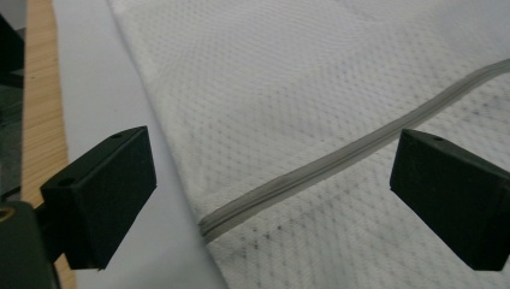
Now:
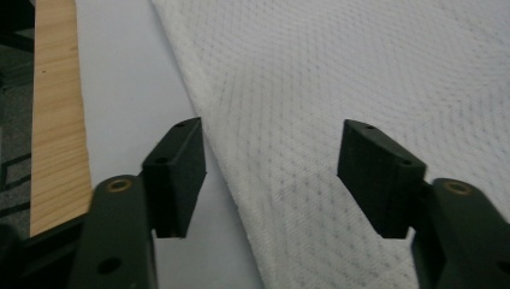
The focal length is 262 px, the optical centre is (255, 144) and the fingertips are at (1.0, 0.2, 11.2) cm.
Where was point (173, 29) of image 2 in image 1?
[129, 33]
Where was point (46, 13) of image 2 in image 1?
[35, 36]
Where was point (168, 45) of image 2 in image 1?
[126, 45]
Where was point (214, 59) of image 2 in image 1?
[161, 51]
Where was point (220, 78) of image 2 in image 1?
[165, 63]
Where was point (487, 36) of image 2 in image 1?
[366, 16]
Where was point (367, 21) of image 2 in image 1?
[280, 14]
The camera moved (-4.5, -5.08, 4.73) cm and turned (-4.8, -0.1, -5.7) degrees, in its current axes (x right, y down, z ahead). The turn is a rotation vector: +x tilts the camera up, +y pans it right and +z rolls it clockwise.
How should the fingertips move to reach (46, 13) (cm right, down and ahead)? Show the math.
Same point in image 1: (35, 36)
Lens distortion: small
With the camera's turn undone = (35, 36) rotated by (4.8, 0.1, 5.7) degrees = (40, -13)
Shift in y = -13 − 13 = -26 px
Pixels from centre = -13 − 144 = -157 px
Depth = (focal length × move down − pixels from centre × move ahead) / shift = (262 × (-5.08) − (-157) × 4.73) / (-26) = (-1330.96 − (-742.61)) / (-26) = -588.35 / (-26) = 22.6 cm
Right of the camera ≈ -18.2 cm
Down from the camera ≈ -11.4 cm
From the fingertips = (right, down, depth) − fingertips = (-18.2, -11.4, 22.6) − (1.0, 0.2, 11.2) = (-19.2, -11.6, 11.4) cm
Between the fingers? no
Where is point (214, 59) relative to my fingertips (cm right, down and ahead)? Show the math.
Same point in image 1: (161, 51)
Lens distortion: small
With the camera's turn undone = (161, 51) rotated by (4.8, 0.1, 5.7) degrees = (169, 16)
Shift in x = 169 − 214 = -45 px
Pixels from centre = 169 − 255 = -86 px
Depth = (focal length × move right − pixels from centre × move ahead) / shift = (262 × (-4.5) − (-86) × 4.73) / (-45) = (-1179 − (-406.78)) / (-45) = -772.22 / (-45) = 17.2 cm
Right of the camera = (x − centre x) × depth / focal length = (214 − 255) × 17.2 / 262 = -2.7 cm
Down from the camera = (y − centre y) × depth / focal length = (59 − 144) × 17.2 / 262 = -5.6 cm
From the fingertips = (right, down, depth) − fingertips = (-2.7, -5.6, 17.2) − (1.0, 0.2, 11.2) = (-3.7, -5.8, 6.0) cm
Between the fingers? no
